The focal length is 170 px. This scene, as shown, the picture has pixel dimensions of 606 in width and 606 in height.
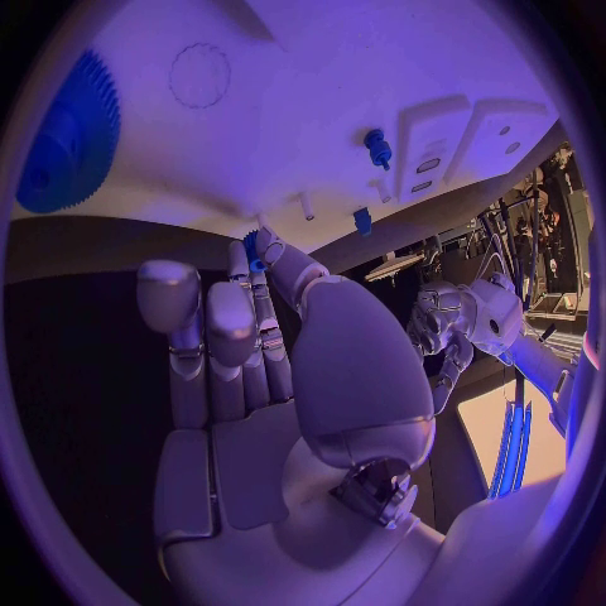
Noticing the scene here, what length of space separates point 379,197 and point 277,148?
133mm

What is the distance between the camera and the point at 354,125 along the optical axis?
0.244 feet

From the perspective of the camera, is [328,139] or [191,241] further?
[191,241]

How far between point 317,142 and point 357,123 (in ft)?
0.084

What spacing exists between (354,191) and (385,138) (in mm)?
58

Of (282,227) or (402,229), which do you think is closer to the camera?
(282,227)

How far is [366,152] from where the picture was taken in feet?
0.317

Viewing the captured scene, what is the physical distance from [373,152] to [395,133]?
0.081ft

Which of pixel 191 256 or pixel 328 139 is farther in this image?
pixel 191 256

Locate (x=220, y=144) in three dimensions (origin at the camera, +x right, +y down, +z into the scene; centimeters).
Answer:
(-3.9, -6.2, 6.4)

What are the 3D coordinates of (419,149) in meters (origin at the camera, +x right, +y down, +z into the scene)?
(0.088, -0.090, 0.086)

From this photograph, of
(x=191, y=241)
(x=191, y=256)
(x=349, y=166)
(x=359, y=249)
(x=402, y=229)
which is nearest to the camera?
(x=349, y=166)

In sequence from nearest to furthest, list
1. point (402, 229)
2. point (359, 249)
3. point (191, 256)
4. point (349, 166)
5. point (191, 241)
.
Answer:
point (349, 166) < point (191, 241) < point (191, 256) < point (402, 229) < point (359, 249)

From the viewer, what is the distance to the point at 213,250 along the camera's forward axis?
6.56 inches

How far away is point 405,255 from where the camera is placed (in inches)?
56.29

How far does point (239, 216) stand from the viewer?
0.420 ft

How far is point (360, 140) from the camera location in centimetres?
8.6

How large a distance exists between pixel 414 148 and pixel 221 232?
16.6cm

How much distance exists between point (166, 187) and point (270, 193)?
0.237 ft

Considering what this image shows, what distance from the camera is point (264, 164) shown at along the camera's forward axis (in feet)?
0.288

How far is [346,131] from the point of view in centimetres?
7.8

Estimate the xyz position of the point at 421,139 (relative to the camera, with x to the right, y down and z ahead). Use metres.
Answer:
(0.082, -0.088, 0.076)

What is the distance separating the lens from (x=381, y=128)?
3.03 inches
